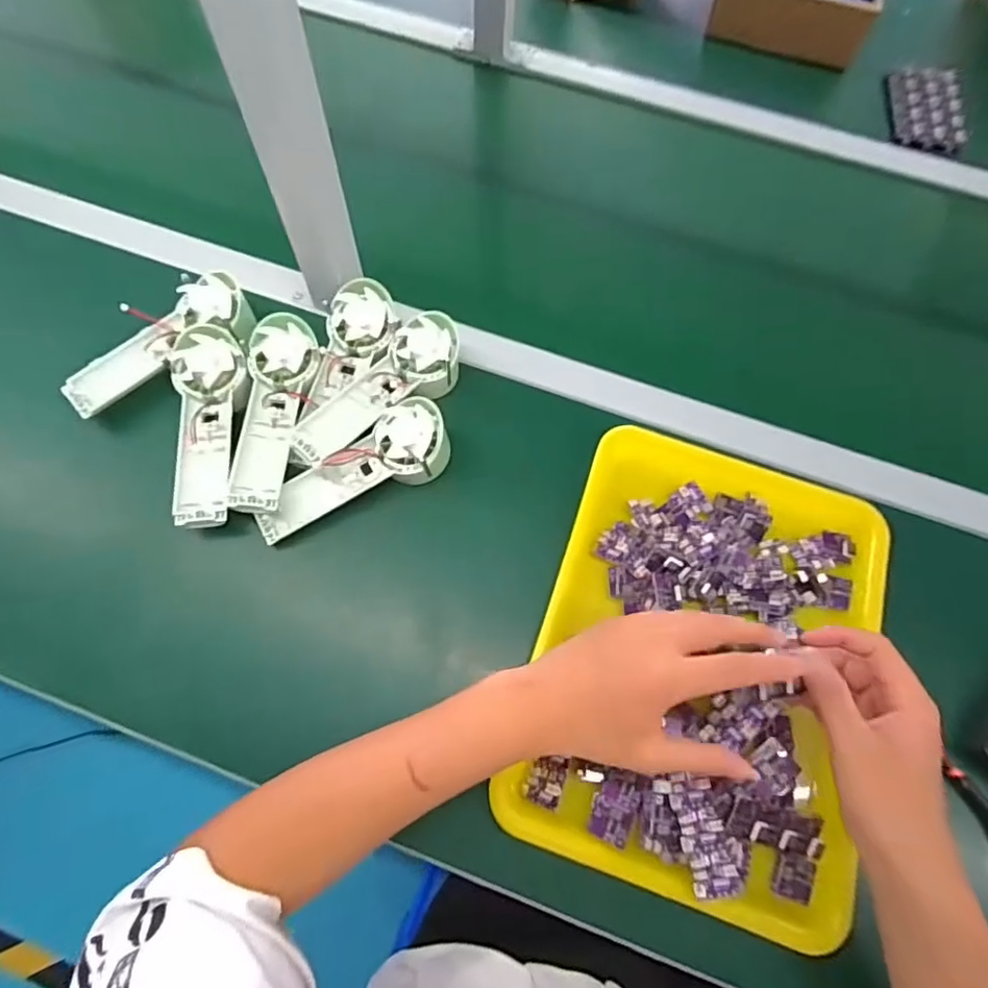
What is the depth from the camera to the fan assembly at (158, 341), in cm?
52.5
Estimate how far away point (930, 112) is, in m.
0.719
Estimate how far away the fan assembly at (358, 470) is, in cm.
48.9
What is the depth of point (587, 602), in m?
0.442
